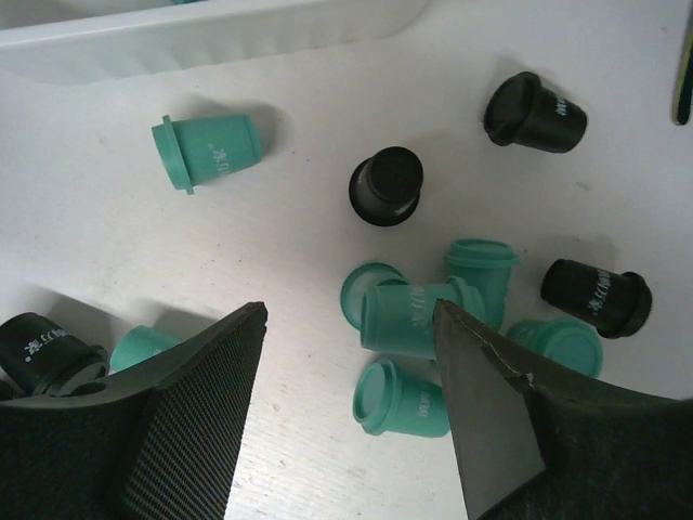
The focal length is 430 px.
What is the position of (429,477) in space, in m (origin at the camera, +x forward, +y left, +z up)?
(0.230, -0.043, -0.117)

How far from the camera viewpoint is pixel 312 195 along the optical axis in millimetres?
220

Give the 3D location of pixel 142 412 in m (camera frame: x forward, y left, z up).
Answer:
(0.067, 0.033, -0.024)

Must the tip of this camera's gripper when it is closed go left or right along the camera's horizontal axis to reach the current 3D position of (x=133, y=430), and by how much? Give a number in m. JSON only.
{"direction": "left", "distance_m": 0.027}

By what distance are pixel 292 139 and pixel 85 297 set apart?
0.431 feet

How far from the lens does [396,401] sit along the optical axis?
0.625 feet

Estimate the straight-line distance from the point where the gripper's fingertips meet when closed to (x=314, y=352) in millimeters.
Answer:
80

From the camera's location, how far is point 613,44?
0.234m

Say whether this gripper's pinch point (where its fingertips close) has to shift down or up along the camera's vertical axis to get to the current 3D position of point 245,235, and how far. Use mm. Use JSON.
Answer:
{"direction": "up", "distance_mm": 32}

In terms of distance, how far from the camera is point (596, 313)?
210 mm

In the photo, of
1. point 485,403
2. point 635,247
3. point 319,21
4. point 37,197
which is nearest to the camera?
point 485,403

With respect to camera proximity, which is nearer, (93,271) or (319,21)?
(319,21)

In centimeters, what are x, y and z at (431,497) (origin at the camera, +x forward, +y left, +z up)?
(23.0, -4.5, -12.8)

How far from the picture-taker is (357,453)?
225mm

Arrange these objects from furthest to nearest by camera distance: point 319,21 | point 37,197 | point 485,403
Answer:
point 37,197, point 319,21, point 485,403

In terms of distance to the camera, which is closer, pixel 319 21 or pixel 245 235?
pixel 319 21

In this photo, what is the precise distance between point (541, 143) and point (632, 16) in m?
0.101

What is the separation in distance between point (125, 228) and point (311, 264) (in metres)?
0.095

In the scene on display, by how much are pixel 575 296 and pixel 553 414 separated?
170 millimetres

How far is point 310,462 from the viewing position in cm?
22.3

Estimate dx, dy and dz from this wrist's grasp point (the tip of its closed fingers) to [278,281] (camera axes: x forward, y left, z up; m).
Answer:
(0.071, 0.031, 0.008)

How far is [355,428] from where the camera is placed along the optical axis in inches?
8.86

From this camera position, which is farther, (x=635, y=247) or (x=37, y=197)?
(x=635, y=247)

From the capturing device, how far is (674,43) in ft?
0.779

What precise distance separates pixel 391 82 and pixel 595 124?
0.382ft

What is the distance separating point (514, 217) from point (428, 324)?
109mm

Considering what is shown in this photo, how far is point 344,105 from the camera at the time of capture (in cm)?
22.1
